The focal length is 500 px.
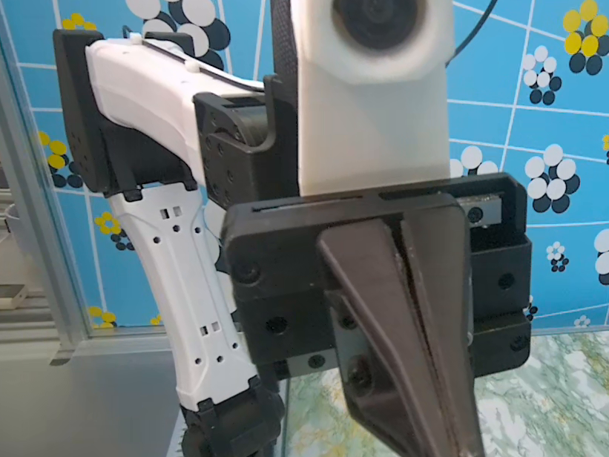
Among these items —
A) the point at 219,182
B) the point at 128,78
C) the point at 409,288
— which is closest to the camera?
the point at 409,288

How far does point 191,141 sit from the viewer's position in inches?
15.31

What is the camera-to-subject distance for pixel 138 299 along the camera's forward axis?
867mm

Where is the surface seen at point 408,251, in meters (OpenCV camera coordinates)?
(0.032, 0.006, 0.154)

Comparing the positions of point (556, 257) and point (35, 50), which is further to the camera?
point (556, 257)

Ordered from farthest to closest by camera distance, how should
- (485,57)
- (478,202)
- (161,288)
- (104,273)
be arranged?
(104,273)
(485,57)
(161,288)
(478,202)

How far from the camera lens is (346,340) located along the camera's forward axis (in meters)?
0.16

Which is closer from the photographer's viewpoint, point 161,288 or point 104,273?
point 161,288

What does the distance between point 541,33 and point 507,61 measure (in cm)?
6.3

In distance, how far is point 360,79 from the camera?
0.15 meters

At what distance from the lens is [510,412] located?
0.67 metres

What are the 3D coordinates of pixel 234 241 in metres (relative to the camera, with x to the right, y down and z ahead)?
(-0.019, 0.004, 0.171)

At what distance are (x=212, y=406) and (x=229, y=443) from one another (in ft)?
0.14

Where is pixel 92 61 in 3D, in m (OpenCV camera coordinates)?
(-0.146, -0.115, 0.473)

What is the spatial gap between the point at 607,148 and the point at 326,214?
2.546 feet

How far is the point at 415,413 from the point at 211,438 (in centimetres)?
45.7

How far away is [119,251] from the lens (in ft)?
2.76

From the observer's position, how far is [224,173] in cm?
32.9

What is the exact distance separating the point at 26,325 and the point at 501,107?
30.86 inches

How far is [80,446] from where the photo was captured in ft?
2.31

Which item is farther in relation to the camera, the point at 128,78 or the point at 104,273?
the point at 104,273

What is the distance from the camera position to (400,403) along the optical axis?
13.1cm

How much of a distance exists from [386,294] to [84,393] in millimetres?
735
